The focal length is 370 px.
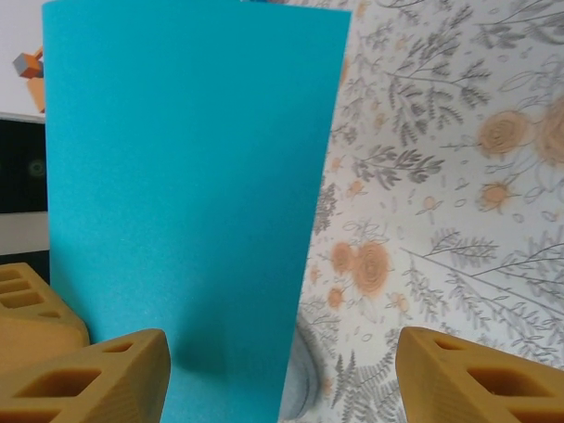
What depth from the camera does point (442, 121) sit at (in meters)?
0.264

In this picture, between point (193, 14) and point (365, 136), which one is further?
point (365, 136)

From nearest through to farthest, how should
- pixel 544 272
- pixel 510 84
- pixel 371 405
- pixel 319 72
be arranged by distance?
1. pixel 319 72
2. pixel 544 272
3. pixel 510 84
4. pixel 371 405

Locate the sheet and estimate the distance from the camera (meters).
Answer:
[187,204], 0.094 meters

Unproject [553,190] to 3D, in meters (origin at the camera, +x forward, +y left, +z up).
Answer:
(0.191, -0.143, 0.011)

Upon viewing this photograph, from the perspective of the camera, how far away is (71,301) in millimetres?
115

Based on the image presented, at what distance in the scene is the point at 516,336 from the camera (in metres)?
0.197

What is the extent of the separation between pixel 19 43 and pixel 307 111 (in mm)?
656

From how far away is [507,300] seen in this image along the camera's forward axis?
20.3cm

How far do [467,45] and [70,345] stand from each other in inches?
11.32

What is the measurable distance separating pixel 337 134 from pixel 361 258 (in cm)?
13.9

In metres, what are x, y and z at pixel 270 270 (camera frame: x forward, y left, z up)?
(0.094, 0.003, -0.015)

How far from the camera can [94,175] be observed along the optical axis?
0.326 ft

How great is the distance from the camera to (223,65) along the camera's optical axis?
0.086 m

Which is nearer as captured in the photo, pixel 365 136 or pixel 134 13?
pixel 134 13

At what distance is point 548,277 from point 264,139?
0.594ft

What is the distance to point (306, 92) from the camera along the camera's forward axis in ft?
0.271

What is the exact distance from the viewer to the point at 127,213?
0.098 metres
